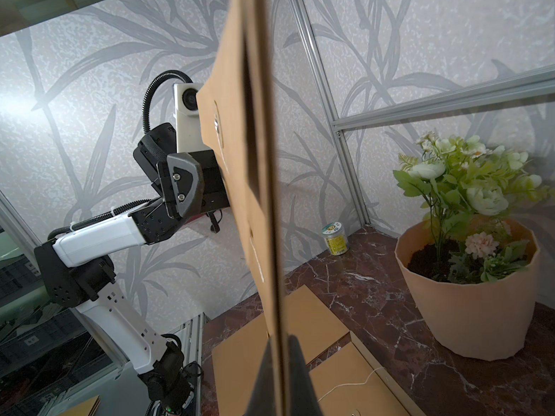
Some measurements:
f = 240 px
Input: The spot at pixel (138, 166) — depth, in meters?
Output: 0.756 m.
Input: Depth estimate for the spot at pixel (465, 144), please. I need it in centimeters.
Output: Close to 38.5 cm.
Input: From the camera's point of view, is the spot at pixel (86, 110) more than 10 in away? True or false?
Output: true
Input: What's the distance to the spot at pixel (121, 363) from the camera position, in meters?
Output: It's 0.819 m away.
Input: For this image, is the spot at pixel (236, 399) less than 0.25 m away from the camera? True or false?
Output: false
